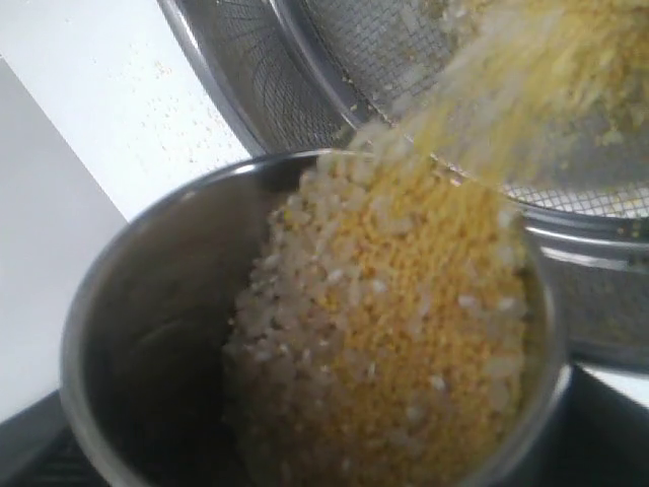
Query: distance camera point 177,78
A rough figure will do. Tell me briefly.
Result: Depth: 0.28m.
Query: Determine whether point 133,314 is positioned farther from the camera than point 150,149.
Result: No
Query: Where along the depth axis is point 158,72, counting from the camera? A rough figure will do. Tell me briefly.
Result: 0.29m, roughly.
